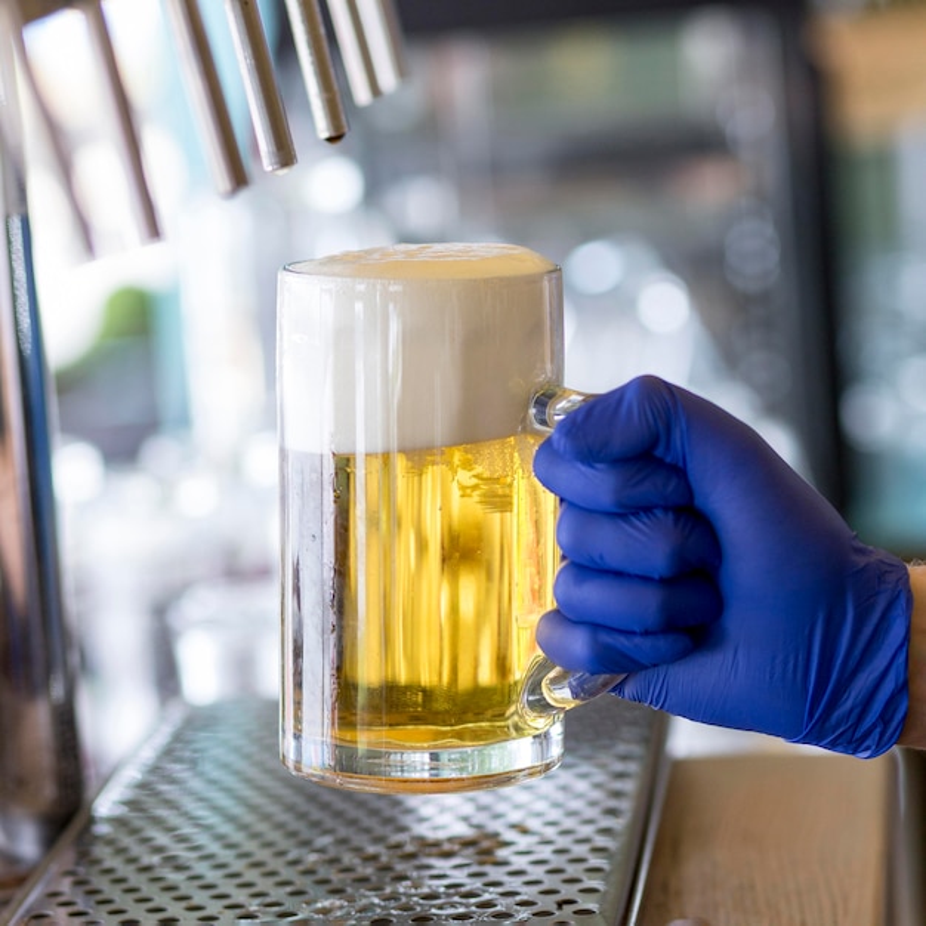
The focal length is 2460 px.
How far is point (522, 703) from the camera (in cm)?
73.5
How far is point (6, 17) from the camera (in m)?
0.83
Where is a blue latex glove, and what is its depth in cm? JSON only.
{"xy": [718, 576], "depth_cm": 74.1}
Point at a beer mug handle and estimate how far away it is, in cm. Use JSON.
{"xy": [546, 673], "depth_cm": 73.7}
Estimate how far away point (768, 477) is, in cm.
72.3
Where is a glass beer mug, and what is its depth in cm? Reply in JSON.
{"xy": [419, 519], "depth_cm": 71.4}
